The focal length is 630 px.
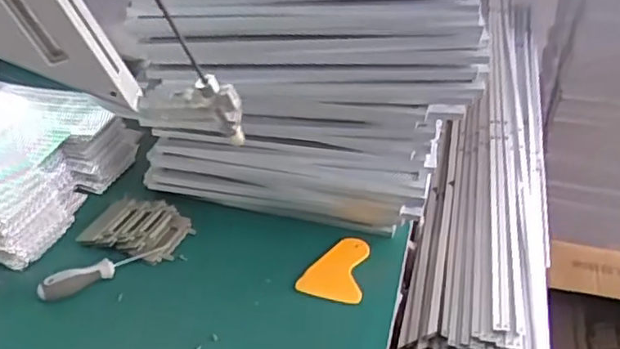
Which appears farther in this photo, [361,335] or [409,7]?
[361,335]

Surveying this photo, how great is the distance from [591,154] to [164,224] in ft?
3.918

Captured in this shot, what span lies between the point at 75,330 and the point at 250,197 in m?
0.264

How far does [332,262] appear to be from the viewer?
2.424ft

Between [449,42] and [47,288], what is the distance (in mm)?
501

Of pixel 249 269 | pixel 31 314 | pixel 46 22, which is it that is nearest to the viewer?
pixel 46 22

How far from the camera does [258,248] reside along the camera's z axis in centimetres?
76.9

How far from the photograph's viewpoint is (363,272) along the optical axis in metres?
0.739

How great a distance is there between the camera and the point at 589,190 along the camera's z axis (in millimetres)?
1686

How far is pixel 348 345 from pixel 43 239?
1.262ft

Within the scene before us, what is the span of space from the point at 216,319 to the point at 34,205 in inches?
10.25

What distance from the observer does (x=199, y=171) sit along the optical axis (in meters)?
0.783

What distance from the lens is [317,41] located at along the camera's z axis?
61.6 centimetres

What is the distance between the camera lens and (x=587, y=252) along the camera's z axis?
4.152ft

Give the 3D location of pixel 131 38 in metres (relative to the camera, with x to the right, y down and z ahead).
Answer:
(-0.183, -0.140, 0.622)

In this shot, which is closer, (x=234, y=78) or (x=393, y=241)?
(x=234, y=78)

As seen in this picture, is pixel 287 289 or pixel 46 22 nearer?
pixel 46 22

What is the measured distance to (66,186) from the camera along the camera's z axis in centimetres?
83.7

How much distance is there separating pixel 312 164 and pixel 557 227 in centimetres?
123.7

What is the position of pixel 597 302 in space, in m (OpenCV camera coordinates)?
(0.506, 0.227, 1.216)

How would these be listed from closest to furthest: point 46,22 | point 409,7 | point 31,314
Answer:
point 46,22 → point 409,7 → point 31,314

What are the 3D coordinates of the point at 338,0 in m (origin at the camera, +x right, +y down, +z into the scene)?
(0.025, -0.164, 0.596)

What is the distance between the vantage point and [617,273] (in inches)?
48.32
